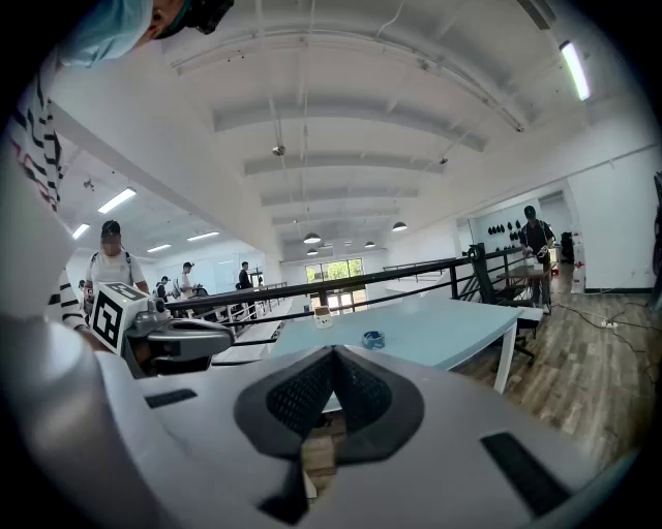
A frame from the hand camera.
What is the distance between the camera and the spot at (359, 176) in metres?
4.12 meters
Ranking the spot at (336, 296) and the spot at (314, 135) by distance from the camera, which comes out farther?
The spot at (336, 296)
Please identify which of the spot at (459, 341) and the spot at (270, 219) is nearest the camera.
The spot at (459, 341)
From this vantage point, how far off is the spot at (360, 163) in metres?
3.50 meters
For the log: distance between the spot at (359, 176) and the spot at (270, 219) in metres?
3.34 meters
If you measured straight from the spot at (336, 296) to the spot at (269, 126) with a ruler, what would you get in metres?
6.58 meters
